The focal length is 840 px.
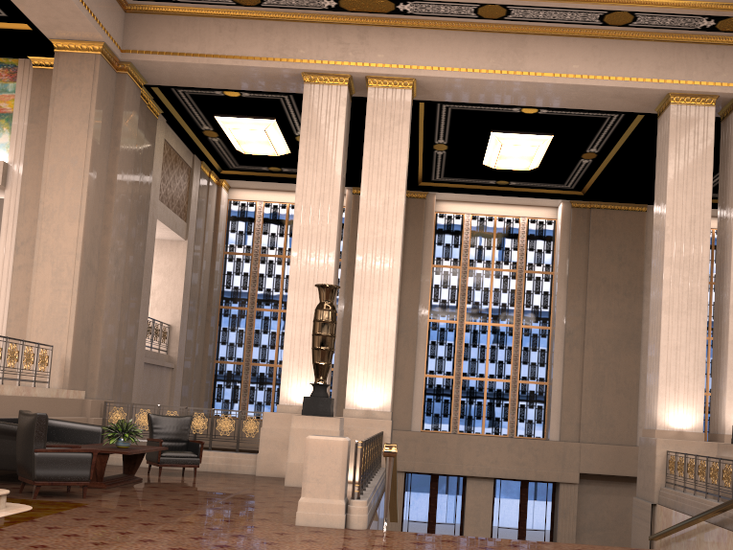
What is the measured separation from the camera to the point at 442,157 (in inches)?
710

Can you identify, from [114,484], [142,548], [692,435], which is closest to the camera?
[142,548]

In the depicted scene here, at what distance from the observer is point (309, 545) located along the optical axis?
20.9ft

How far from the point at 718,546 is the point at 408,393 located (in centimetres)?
1051

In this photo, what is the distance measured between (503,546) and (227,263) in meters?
14.9

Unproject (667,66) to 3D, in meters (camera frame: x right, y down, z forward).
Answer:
(4.68, -3.23, 13.29)

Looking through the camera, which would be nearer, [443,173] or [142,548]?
[142,548]

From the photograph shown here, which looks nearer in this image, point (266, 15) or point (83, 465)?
point (83, 465)

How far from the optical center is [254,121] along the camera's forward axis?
54.0ft

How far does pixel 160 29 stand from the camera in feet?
45.5

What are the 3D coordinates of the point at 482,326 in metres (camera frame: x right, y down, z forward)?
(2.80, 1.24, 20.29)

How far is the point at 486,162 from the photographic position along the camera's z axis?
17845 millimetres

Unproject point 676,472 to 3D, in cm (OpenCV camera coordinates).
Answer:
(440, 280, 1164)

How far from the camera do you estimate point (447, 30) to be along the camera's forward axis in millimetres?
13579

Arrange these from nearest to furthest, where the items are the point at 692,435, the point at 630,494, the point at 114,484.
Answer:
1. the point at 114,484
2. the point at 692,435
3. the point at 630,494

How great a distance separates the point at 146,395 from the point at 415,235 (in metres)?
7.38

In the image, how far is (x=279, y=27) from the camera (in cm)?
1375

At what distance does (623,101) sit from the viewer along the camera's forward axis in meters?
13.8

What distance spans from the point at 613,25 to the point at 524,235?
310 inches

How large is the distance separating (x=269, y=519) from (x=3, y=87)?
9.62 metres

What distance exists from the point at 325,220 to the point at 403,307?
6857mm

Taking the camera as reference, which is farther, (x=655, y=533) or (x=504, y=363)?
(x=504, y=363)

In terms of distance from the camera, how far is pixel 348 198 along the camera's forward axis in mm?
20400
